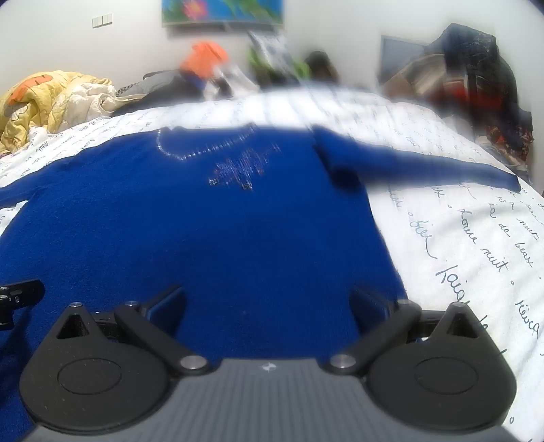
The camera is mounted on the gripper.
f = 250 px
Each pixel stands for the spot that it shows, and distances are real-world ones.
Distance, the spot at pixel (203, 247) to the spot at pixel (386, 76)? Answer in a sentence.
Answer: They're about 229.3 cm apart.
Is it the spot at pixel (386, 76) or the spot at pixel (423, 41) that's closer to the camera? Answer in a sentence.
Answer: The spot at pixel (423, 41) is in front.
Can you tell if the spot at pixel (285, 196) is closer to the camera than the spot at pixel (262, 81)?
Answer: yep
